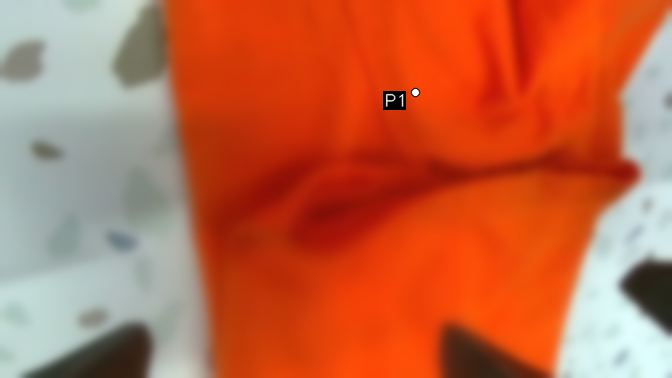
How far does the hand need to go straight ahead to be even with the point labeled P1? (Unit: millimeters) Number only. 77
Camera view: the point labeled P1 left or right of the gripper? right
